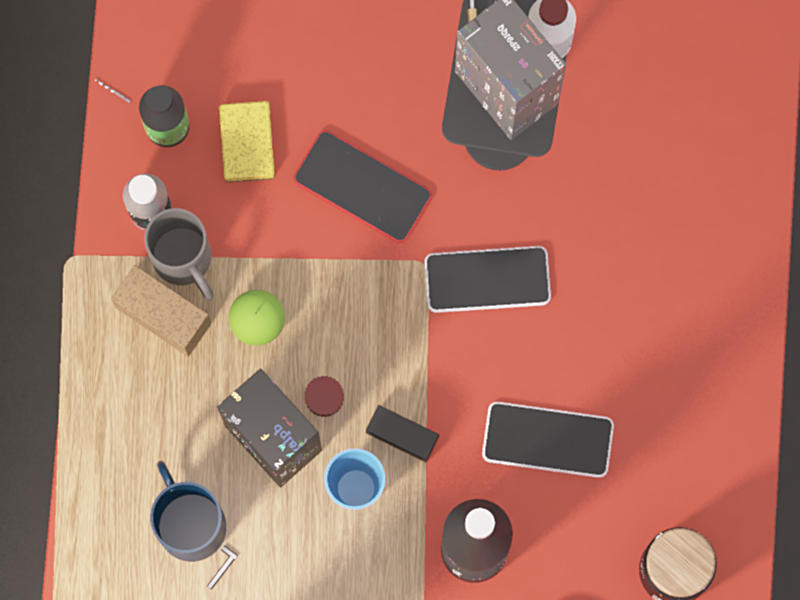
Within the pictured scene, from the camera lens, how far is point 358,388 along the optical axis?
152.80 inches

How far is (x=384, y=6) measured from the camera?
395.7 cm

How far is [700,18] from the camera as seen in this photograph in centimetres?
395.3

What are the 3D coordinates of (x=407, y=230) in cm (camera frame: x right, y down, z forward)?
(0.9, -8.0, 390.4)

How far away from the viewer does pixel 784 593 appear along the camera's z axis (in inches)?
179.50

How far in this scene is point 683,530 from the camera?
3750mm

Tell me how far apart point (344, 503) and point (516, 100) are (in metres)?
0.604

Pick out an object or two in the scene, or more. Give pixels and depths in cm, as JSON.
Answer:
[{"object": "box", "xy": [161, 310], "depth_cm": 382.6}, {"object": "phone", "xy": [487, 279], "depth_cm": 389.3}]

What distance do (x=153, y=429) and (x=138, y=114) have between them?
369 mm

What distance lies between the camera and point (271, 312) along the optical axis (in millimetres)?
3840

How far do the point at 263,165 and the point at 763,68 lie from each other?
592mm

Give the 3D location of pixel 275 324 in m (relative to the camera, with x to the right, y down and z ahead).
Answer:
(-0.141, 0.028, 3.843)

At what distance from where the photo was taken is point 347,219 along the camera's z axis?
3915 millimetres

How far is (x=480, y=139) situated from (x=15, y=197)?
1210mm

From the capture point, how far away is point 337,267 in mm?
3904
